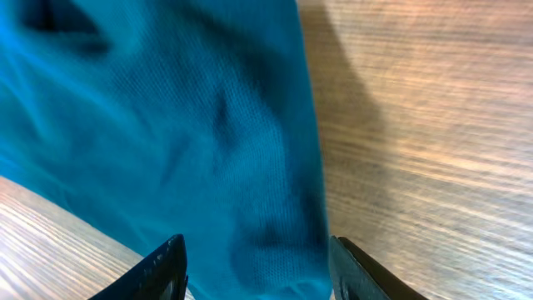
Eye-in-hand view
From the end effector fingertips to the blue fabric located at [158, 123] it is four inches.
